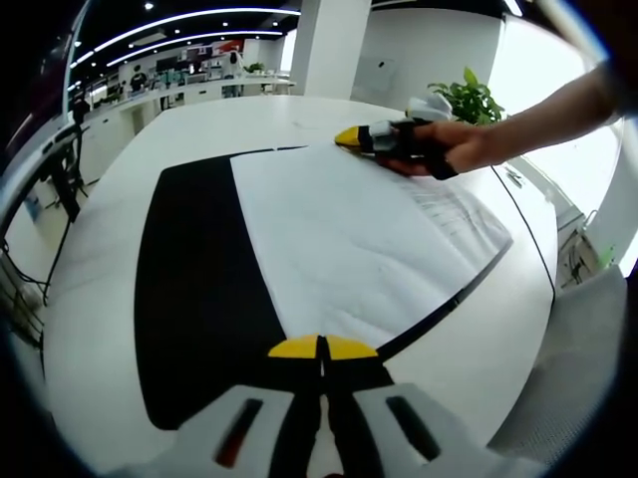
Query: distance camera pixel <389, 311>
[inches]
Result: 5.5 in.
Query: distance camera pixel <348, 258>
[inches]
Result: 6.6 in.
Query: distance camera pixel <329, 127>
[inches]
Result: 17.6 in.
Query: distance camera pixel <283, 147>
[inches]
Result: 12.5 in.
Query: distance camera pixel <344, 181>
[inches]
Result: 10.0 in.
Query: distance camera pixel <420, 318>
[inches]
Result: 5.4 in.
